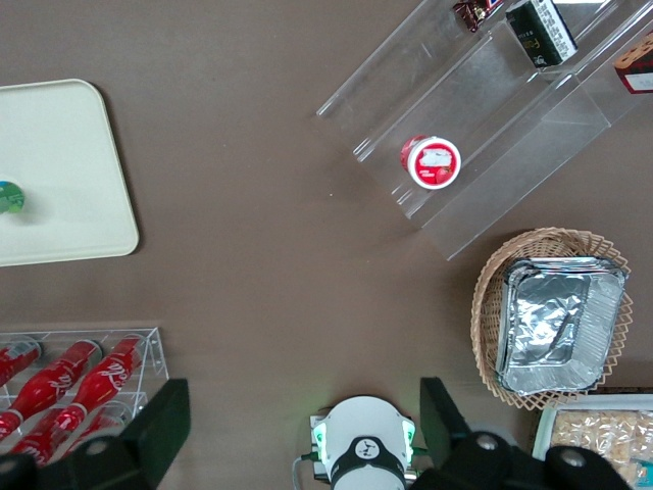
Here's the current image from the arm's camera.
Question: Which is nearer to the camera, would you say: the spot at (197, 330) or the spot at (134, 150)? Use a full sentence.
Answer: Comparing the spot at (197, 330) with the spot at (134, 150), the nearer to the camera is the spot at (134, 150).

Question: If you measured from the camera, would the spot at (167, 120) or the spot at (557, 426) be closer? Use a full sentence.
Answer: Depth-wise, of the spot at (167, 120) and the spot at (557, 426), the nearer is the spot at (167, 120).

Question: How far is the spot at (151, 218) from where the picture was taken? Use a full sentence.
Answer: In camera coordinates, the spot at (151, 218) has a depth of 62.1 cm.

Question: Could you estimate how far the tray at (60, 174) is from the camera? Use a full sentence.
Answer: The camera sees the tray at (60, 174) at a depth of 59.9 cm.

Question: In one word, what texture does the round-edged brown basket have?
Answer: Woven

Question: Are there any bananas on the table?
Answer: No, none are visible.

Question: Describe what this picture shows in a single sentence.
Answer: A brownish-grey tabletop seen from above holds a pale tray with a green item, a clear stepped stand with a few packages, a clear bin of red bottles, and a basket with a foil-covered container, with dark gripper fingers and a white robot-like device at the bottom.

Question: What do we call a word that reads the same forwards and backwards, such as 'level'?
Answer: It is called a palindrome.

